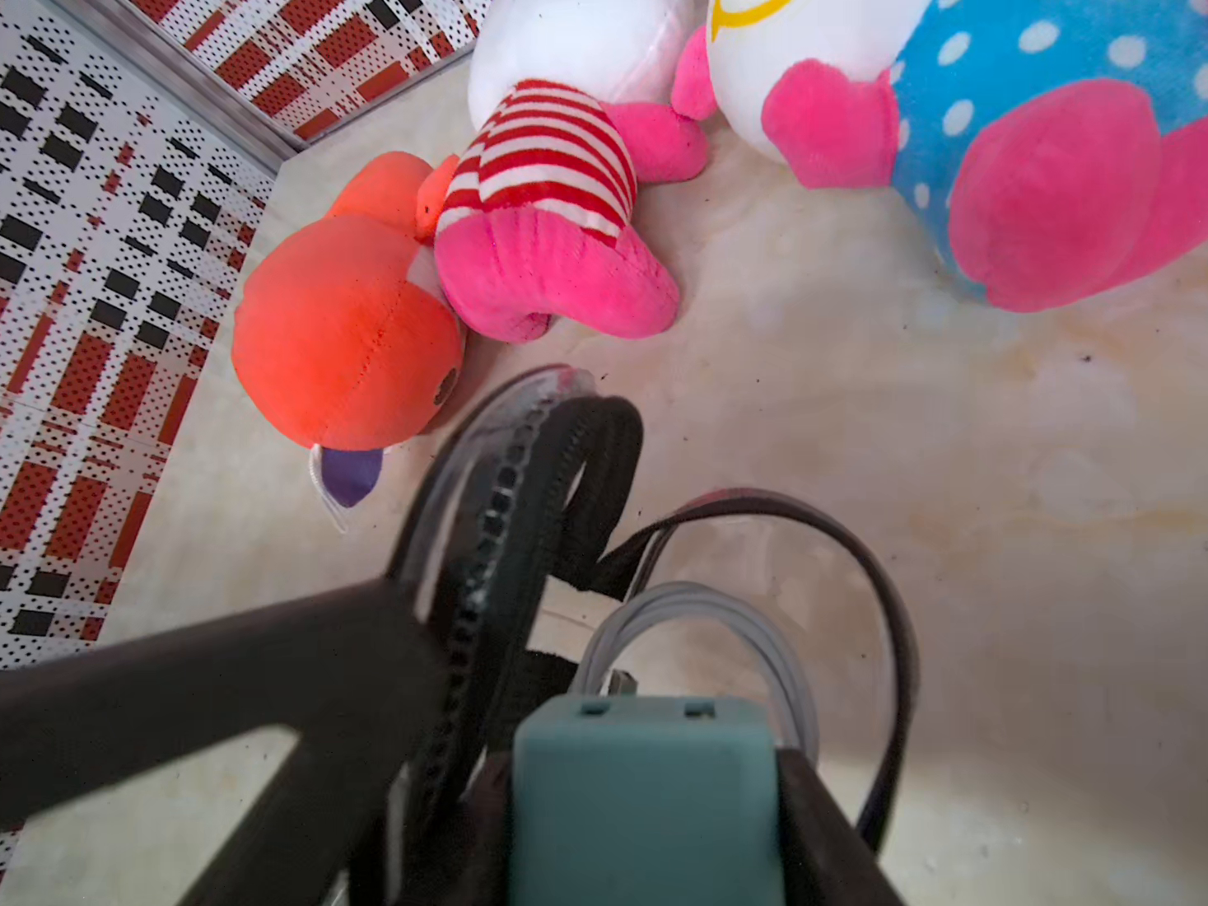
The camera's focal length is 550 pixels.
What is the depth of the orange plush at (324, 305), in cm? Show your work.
Actual size ≈ 9.3 cm
Endpoints: (236, 312), (444, 296)
Size in pixels = √((444 − 236)² + (312 − 296)²) = 209 px
Depth = focal length × actual size ÷ size in pixels = 550 × 9.3 ÷ 209 = 24.5 cm
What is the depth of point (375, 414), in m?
0.26
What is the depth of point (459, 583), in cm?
7.3
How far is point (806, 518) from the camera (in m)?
0.20
